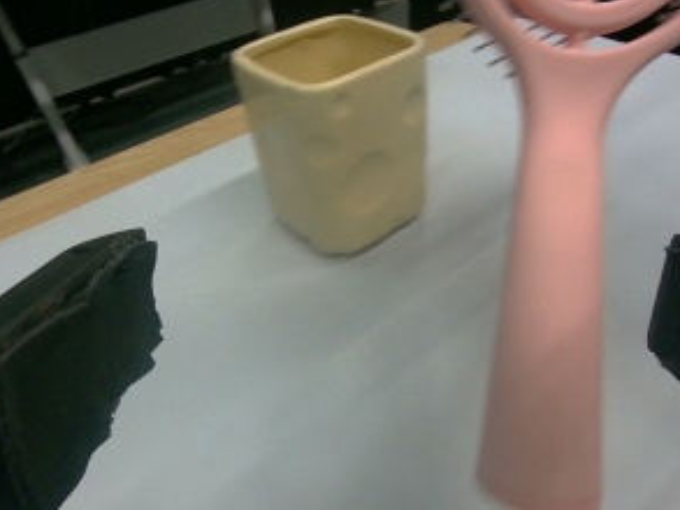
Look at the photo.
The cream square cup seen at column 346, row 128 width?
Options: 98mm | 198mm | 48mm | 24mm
98mm
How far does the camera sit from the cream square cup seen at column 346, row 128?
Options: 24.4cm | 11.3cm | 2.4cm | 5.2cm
24.4cm
